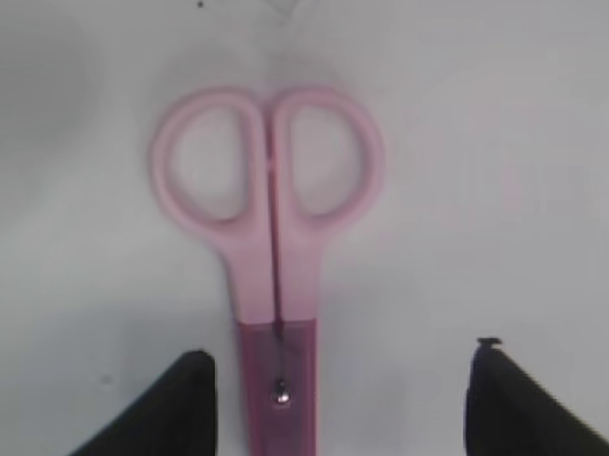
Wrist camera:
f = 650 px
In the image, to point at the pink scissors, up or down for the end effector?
up
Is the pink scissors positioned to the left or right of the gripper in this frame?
left
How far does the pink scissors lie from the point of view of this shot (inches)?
roughly 6.0 in
